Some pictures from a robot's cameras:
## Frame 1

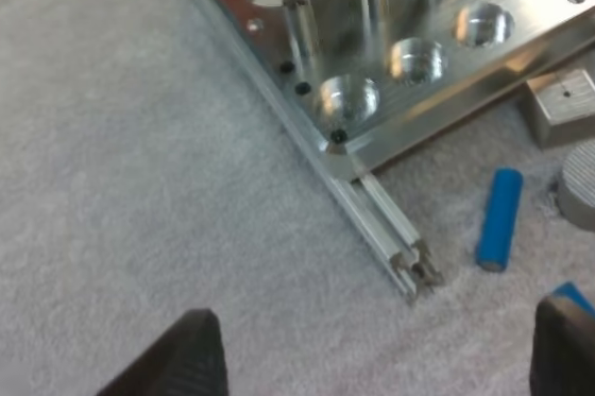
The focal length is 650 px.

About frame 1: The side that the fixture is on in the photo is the right.
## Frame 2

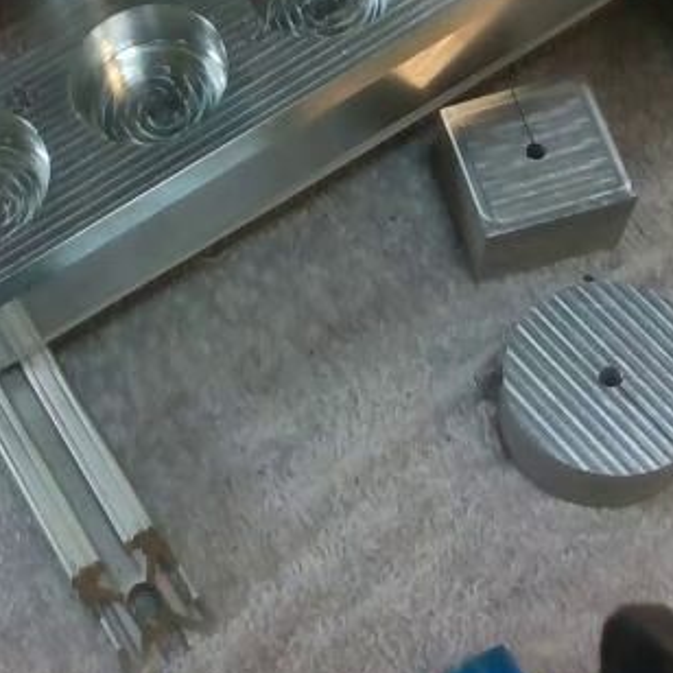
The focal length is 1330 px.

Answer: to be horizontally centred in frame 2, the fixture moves right.
